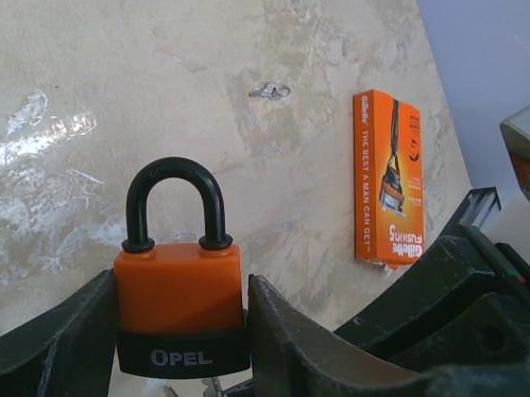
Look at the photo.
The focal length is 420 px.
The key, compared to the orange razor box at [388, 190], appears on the left side in the image.
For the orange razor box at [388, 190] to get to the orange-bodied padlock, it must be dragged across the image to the left.
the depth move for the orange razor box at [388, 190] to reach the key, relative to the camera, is closer
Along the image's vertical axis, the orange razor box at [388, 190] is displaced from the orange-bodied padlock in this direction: up.
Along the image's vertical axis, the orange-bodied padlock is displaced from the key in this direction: up.
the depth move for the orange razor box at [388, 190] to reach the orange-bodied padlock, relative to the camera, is closer
